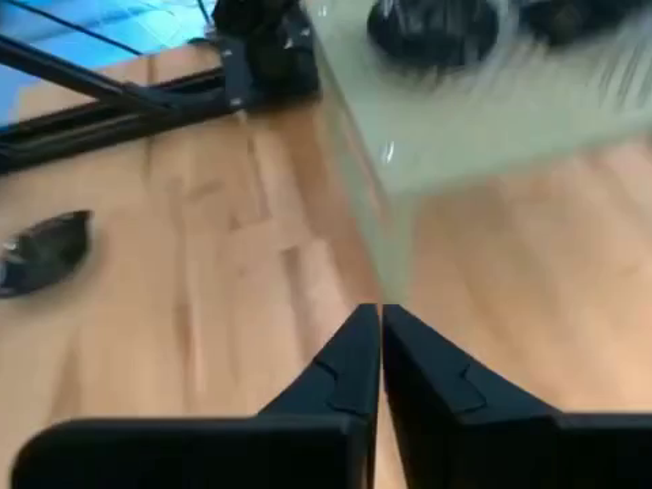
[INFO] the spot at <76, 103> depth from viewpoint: 59.1cm
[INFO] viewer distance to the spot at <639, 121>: 24.4cm
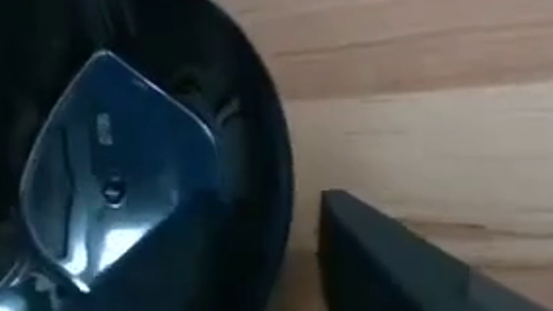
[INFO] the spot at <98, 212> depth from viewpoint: 11.1cm
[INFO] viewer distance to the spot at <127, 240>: 10.8cm
